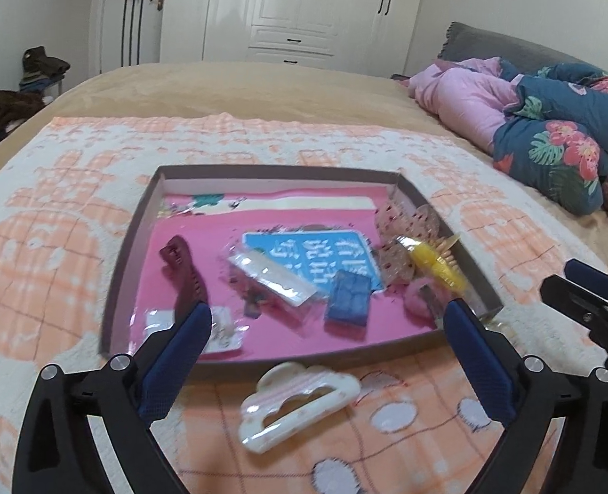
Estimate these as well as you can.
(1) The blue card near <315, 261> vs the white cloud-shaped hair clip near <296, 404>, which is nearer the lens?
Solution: Pretty sure it's the white cloud-shaped hair clip.
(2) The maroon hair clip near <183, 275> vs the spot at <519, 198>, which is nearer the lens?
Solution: Pretty sure it's the maroon hair clip near <183, 275>.
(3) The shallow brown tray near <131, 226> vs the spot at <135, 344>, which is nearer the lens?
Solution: Pretty sure it's the spot at <135, 344>.
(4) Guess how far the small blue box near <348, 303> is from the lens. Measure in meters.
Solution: It's roughly 0.207 m from the lens.
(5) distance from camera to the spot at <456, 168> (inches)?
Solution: About 20.3 in from the camera.
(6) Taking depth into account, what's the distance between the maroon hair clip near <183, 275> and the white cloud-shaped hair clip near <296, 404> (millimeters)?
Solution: Around 119 mm.
